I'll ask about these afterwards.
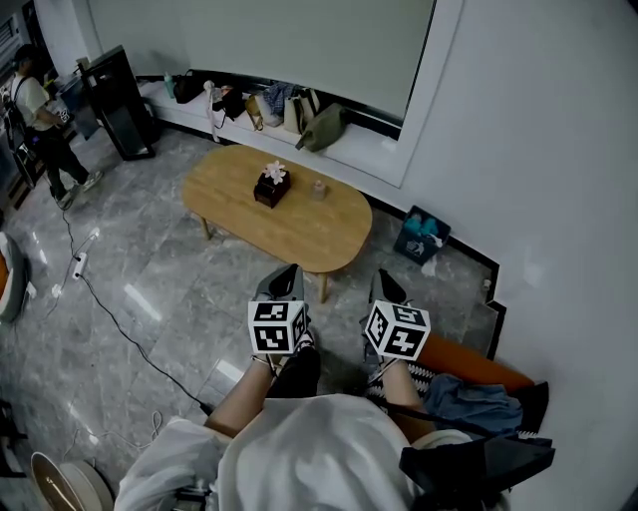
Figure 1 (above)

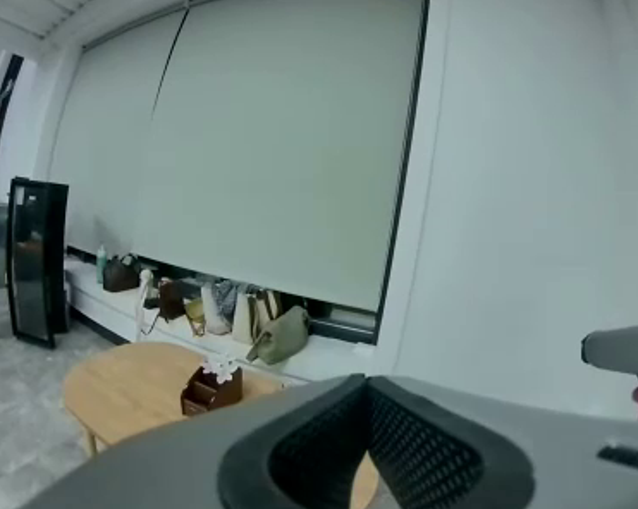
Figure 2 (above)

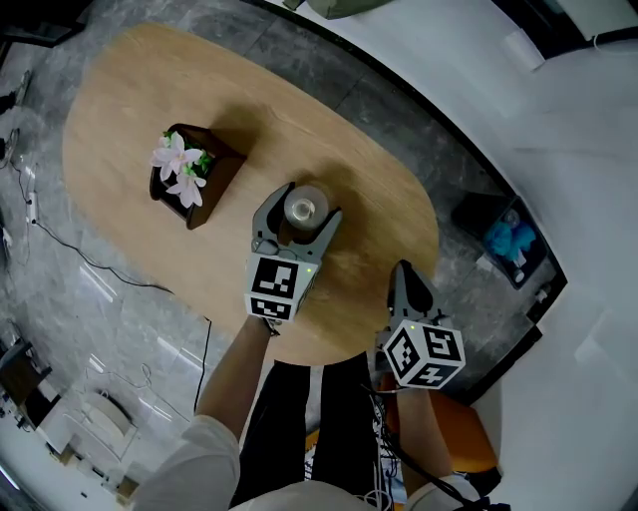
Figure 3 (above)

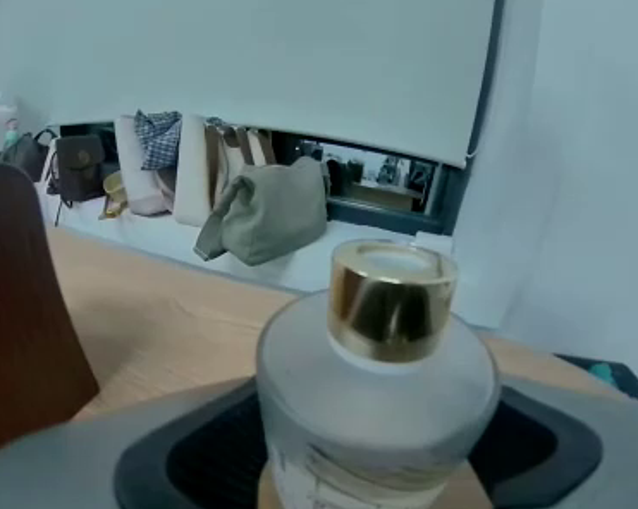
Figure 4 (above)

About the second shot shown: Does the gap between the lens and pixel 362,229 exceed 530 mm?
yes
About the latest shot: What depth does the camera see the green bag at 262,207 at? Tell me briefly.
Roughly 439 mm from the viewpoint.
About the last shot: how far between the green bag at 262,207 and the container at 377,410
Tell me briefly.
Approximately 405 mm.
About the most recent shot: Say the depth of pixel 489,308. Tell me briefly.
It's 480 mm away.
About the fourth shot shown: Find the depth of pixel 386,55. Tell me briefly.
I'd say 533 mm.
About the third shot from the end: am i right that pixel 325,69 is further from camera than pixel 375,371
yes
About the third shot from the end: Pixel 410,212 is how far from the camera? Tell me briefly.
Pixel 410,212 sits about 979 mm away.
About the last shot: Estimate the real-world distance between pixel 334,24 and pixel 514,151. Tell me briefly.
Roughly 537 mm in a straight line.
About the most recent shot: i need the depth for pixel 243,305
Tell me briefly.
I'd say 232 mm.
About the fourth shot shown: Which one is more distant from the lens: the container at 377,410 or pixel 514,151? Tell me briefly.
Pixel 514,151, by depth.
